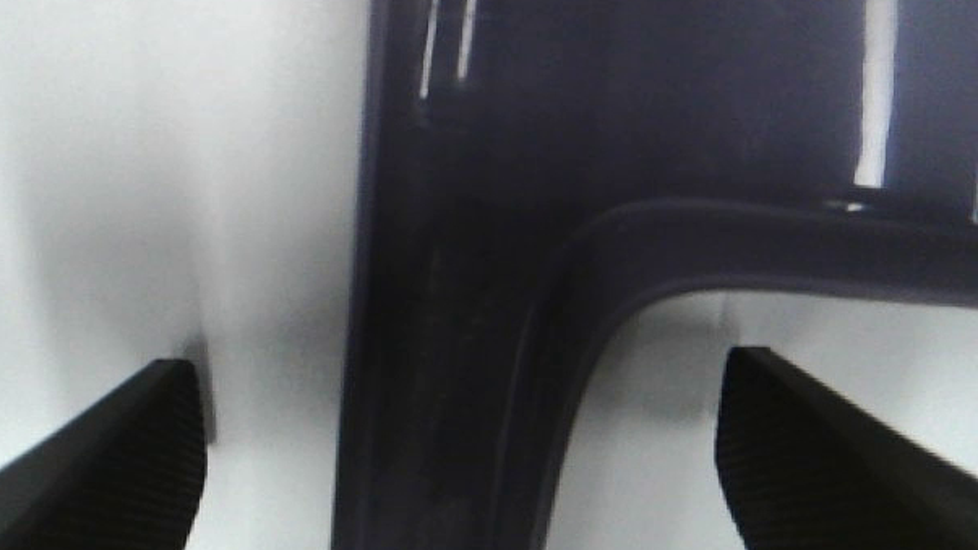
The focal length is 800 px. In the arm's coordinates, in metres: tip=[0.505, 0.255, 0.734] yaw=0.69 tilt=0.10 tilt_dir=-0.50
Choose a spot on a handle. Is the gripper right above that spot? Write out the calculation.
Handle: at (445, 414)
Going straight down, the gripper lands at: (455, 405)
Gap right in the image: about -0.002 m
Gap up in the image: about -0.002 m
Image right, in the arm's axes = (cos(yaw), sin(yaw)) = (cos(0.69), sin(0.69)) = (0.771, 0.637)
Image up, in the arm's axes = (-sin(yaw), cos(yaw)) = (-0.637, 0.771)
Move = gap right * image right + gap up * image up = -0.002 * (0.771, 0.637) + (-0.002) * (-0.637, 0.771) = (0.000, -0.003) m
New position = tip + move = (0.505, 0.255) + (0.000, -0.003) = (0.505, 0.252) m
Distance to move = sqrt(0.000^2 + (-0.003)^2) = 0.003 m
Lined up (within 0.02 m)? 0.003 < 0.02, so yes
